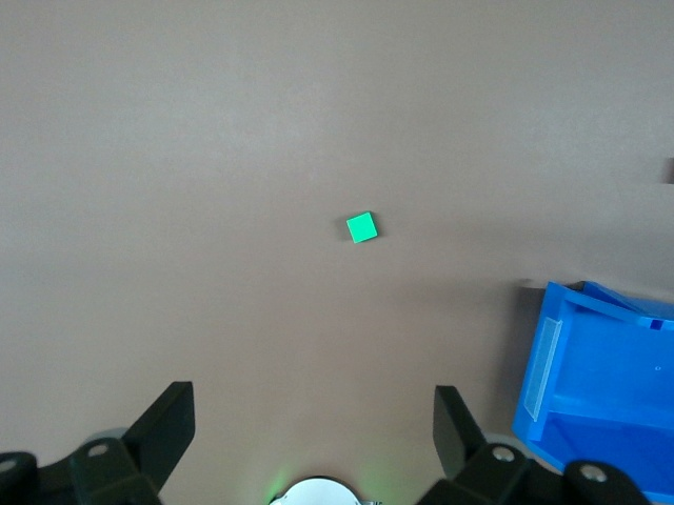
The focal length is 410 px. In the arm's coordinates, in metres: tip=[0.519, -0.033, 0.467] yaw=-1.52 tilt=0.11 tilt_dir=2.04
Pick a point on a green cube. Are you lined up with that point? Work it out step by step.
Green cube: at (361, 225)
Going straight down, the gripper lands at: (364, 257)
Gap right in the image ≈ -0.003 m
Gap up in the image ≈ 0.049 m
Image right, in the arm's axes = (cos(yaw), sin(yaw)) = (cos(-1.52), sin(-1.52)) = (0.051, -0.999)
Image up, in the arm's axes = (-sin(yaw), cos(yaw)) = (0.999, 0.051)
Move = gap right × image right + gap up × image up = -0.003 × (0.051, -0.999) + 0.049 × (0.999, 0.051) = (0.049, 0.005) m
Goal = tip + move = (0.519, -0.033) + (0.049, 0.005) = (0.568, -0.028) m
Length of the move = √(0.049² + 0.005²) = 0.049 m
Lined up (within 0.02 m)? 0.049 ≥ 0.02, so no
